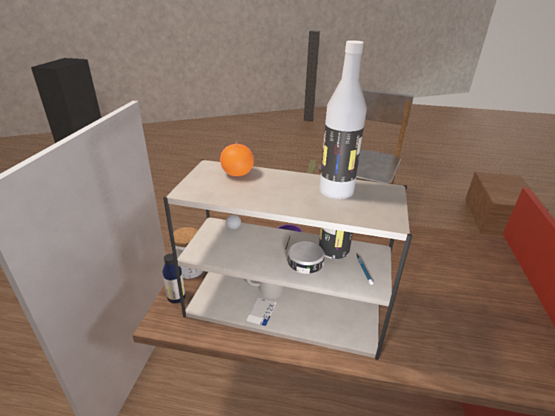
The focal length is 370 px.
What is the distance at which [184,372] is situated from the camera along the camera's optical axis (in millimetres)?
1573

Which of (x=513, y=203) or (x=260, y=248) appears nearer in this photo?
(x=260, y=248)

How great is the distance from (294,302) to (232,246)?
0.784 ft

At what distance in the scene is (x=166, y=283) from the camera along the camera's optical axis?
973mm

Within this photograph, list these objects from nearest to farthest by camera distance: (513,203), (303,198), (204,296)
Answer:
(303,198) < (204,296) < (513,203)

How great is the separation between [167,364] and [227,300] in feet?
2.684

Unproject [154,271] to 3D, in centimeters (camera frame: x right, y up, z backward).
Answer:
(-53.0, -27.4, -158.8)

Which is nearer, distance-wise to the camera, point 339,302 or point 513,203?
point 339,302

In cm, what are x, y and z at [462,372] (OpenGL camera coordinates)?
(42.3, -37.9, -85.0)

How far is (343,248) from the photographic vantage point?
0.868m

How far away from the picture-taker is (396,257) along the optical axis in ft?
3.932

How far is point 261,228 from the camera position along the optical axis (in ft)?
3.254

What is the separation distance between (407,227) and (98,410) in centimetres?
124.3

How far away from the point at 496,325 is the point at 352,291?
0.463 m

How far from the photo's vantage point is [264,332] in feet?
3.039

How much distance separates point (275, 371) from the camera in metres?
1.587

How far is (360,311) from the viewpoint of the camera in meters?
0.981
